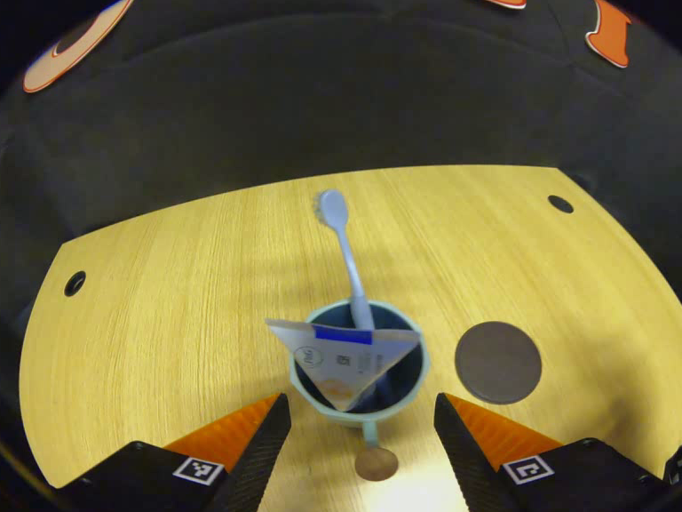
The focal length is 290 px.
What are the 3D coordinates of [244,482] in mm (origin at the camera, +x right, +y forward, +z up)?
(-37, 66, -90)

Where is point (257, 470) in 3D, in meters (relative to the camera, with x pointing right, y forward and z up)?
(-0.036, 0.079, -0.096)

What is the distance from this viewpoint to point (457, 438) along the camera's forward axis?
0.304 ft

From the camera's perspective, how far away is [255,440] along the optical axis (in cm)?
9.2

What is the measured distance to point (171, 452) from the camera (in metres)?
0.07

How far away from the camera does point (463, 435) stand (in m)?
0.09

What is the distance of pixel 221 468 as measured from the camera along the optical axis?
2.52 inches

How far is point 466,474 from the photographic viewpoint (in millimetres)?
71

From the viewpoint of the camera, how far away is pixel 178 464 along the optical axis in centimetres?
5.9

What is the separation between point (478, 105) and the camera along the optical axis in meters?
0.36

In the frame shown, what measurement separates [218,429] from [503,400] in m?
0.24

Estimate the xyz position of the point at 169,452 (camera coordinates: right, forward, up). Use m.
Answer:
(-0.067, 0.066, -0.080)

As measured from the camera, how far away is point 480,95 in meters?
0.34
